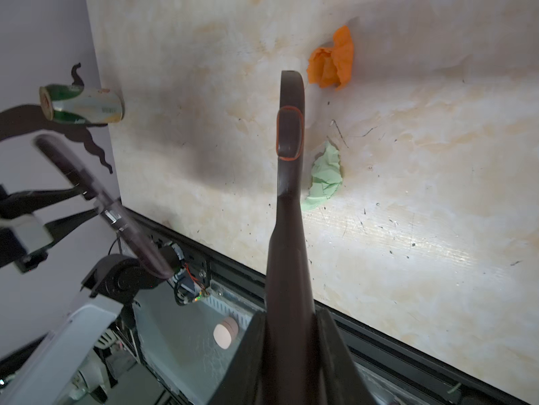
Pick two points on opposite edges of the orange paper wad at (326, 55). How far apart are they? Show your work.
Physical span ≈ 4.6 cm
Opposite edges: (311, 54), (353, 59)
Apparent span = sqrt((353 - 311)^2 + (59 - 54)^2) = 42 px
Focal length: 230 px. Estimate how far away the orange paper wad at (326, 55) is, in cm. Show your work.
Distance = focal length * physical span / apparent span = 230 * 4.6 / 42 = 25.2 cm
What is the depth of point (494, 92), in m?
0.19
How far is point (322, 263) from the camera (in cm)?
31.2
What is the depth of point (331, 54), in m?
0.23
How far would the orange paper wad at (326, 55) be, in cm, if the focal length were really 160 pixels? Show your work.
Distance = focal length * physical span / apparent span = 160 * 4.6 / 42 = 17.5 cm
